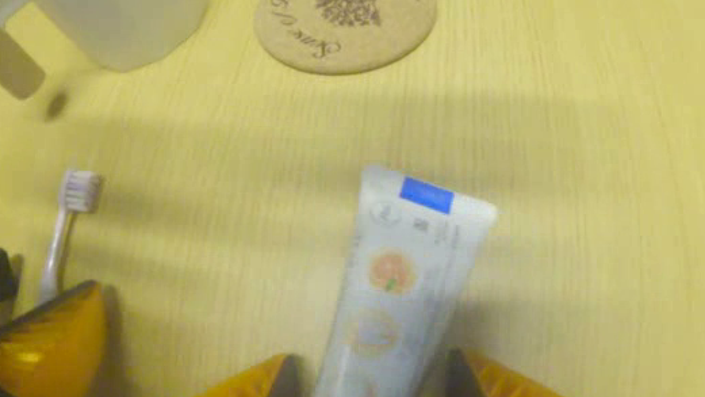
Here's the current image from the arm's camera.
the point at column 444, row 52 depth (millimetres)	186
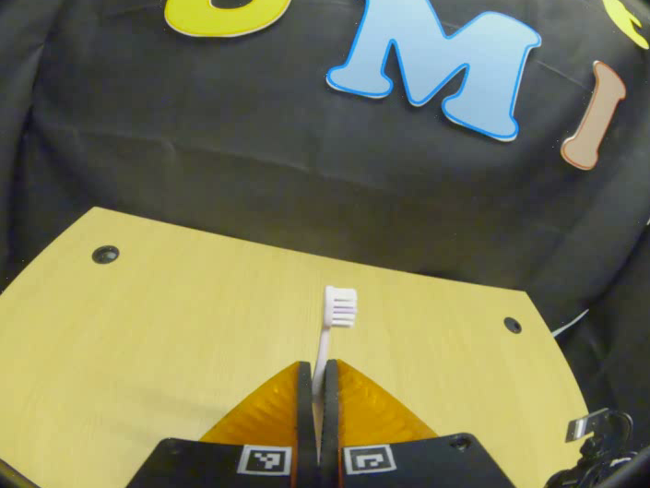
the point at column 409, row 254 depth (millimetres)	619
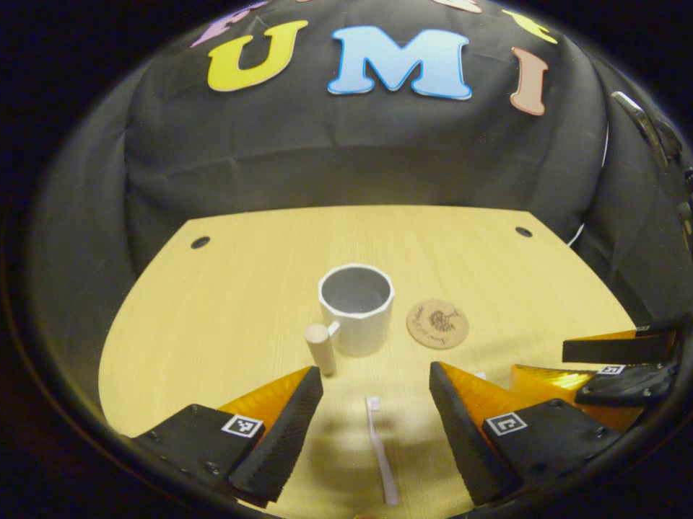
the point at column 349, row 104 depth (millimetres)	446
